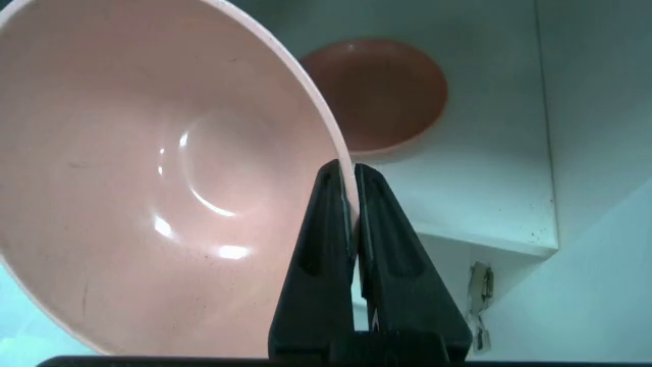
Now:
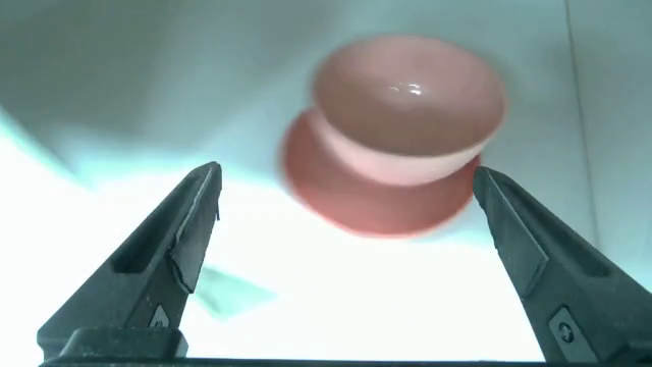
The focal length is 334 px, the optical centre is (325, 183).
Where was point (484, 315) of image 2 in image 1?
[459, 212]
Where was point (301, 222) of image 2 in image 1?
hidden
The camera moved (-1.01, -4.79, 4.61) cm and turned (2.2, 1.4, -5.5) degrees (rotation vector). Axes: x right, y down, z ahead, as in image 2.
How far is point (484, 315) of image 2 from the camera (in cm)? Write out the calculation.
Match in image 1: (459, 212)
Lens distortion: small
With the camera's turn undone = (459, 212) rotated by (-2.2, -1.4, 5.5) degrees = (446, 237)
Parallax in y = 237 - 315 = -78 px
Pixels from centre = 237 - 183 = 54 px
Depth = (focal length * move down - pixels from centre * move ahead) / parallax = (334 * (-4.79) - 54 * 4.61) / (-78) = (-1599.86 - 248.94) / (-78) = -1848.8 / (-78) = 23.7 cm
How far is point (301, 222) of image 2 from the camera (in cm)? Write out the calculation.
Match in image 1: hidden, so can't triangulate
Depth: about 28.5 cm
